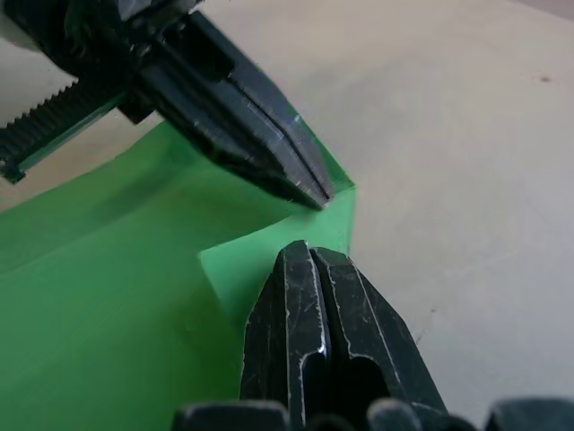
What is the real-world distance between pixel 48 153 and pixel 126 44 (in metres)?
0.040

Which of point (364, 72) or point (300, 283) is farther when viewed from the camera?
point (364, 72)

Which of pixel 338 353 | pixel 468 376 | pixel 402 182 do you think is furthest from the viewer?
pixel 402 182

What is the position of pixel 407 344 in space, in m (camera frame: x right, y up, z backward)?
(0.022, -0.023, -0.062)

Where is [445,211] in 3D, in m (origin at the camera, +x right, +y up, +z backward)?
(0.060, 0.001, -0.132)

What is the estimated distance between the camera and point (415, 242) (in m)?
0.125

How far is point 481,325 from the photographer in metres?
0.108

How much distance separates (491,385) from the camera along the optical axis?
0.321 feet

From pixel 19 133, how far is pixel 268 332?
0.091 m

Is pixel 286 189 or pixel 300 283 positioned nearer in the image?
pixel 300 283

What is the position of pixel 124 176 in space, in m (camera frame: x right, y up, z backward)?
(-0.065, 0.015, -0.139)

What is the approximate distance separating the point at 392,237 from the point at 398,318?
62 mm

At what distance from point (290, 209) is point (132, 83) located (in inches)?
2.64

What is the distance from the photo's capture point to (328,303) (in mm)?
69

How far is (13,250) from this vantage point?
0.121 meters

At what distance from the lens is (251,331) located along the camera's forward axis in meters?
0.067

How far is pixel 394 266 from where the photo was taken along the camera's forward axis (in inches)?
4.75

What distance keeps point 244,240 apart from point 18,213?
8.7cm

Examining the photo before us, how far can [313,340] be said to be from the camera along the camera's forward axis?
0.060 meters

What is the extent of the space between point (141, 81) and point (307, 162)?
5.7 cm

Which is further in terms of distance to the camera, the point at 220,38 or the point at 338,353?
the point at 220,38

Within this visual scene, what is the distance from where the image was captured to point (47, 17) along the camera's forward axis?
0.320 ft

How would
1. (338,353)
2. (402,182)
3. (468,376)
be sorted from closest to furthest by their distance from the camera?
(338,353)
(468,376)
(402,182)
